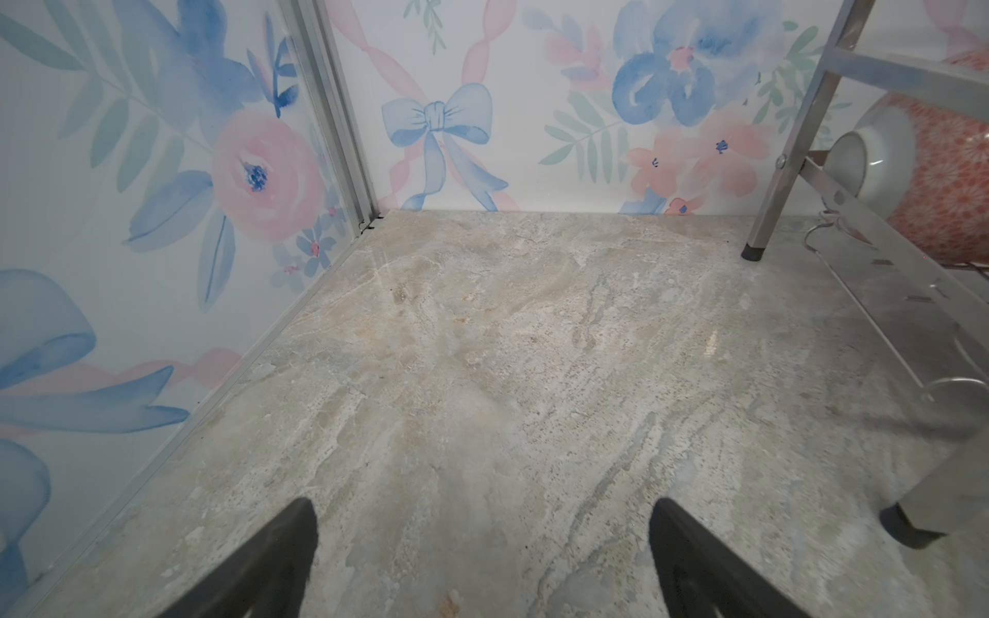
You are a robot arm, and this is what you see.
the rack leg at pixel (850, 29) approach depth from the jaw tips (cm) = 21.1
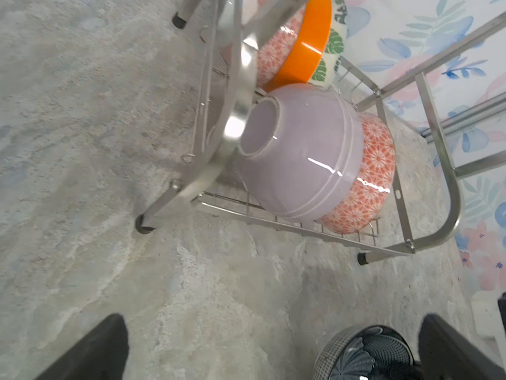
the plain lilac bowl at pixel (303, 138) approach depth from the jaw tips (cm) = 13.8
